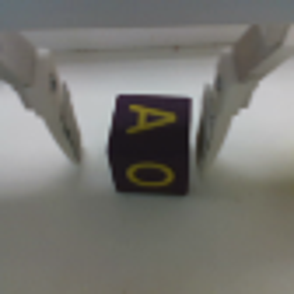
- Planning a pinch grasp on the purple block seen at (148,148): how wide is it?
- It's about 3.3 centimeters across.
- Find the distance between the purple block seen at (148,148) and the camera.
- The purple block seen at (148,148) sits about 15.7 centimeters away.
